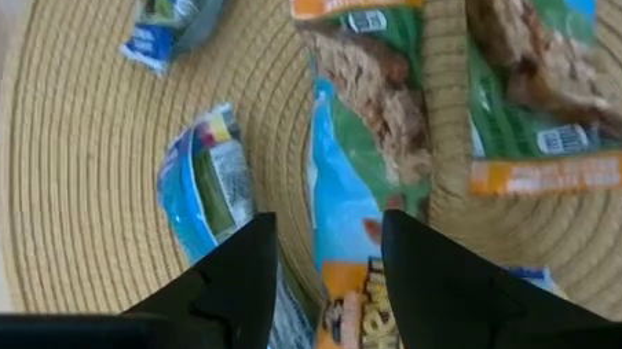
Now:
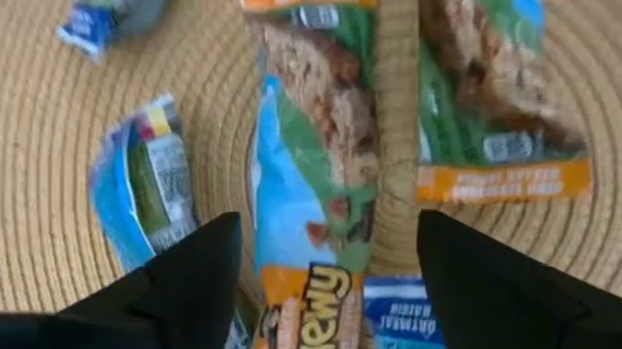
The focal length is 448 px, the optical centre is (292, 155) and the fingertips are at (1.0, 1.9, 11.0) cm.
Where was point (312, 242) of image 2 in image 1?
[370, 238]
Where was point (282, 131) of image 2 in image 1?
[336, 133]
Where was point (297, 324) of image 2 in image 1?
[359, 317]
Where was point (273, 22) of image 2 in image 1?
[323, 30]
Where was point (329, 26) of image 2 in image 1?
[377, 29]
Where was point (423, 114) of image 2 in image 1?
[474, 110]
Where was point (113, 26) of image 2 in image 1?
[173, 42]
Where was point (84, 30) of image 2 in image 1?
[146, 47]
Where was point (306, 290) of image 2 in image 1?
[366, 284]
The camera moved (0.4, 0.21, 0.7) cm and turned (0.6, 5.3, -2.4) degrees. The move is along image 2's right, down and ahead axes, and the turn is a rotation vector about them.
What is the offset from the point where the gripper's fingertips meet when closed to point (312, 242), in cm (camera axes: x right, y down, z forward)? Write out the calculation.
In image 1: (370, 238)
Lens distortion: small
Corrected for the turn = (370, 238) rotated by (-0.6, -5.3, 2.4) degrees = (324, 244)
Shift in x = 324 − 312 = 12 px
Pixels from centre = 324 − 292 = 32 px
Depth = (focal length × move right − pixels from centre × move ahead) ÷ shift = (448 × 0.4 − 32 × 0.7) ÷ 12 = (179.2 − 22.4) ÷ 12 = 156.8 ÷ 12 = 13.1 cm
Right of the camera = (x − centre x) × depth ÷ focal length = (312 − 292) × 13.1 ÷ 448 = 0.6 cm
Down from the camera = (y − centre y) × depth ÷ focal length = (242 − 155) × 13.1 ÷ 448 = 2.5 cm
Offset = (right, down, depth) − fingertips = (0.6, 2.5, 13.1) − (1.0, 1.9, 11.0) = (-0.4, 0.6, 2.1) cm
Is that point where the fingertips would close? no
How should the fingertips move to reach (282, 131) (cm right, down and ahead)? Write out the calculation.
In image 1: (336, 133)
Lens distortion: small
Corrected for the turn = (336, 133) rotated by (-0.6, -5.3, 2.4) degrees = (295, 139)
Shift in x = 295 − 282 = 13 px
Pixels from centre = 295 − 292 = 3 px
Depth = (focal length × move right − pixels from centre × move ahead) ÷ shift = (448 × 0.4 − 3 × 0.7) ÷ 13 = (179.2 − 2.1) ÷ 13 = 177.1 ÷ 13 = 13.6 cm
Right of the camera = (x − centre x) × depth ÷ focal length = (282 − 292) × 13.6 ÷ 448 = -0.3 cm
Down from the camera = (y − centre y) × depth ÷ focal length = (131 − 155) × 13.6 ÷ 448 = -0.7 cm
Offset = (right, down, depth) − fingertips = (-0.3, -0.7, 13.6) − (1.0, 1.9, 11.0) = (-1.3, -2.6, 2.6) cm
Is that point where the fingertips would close? no
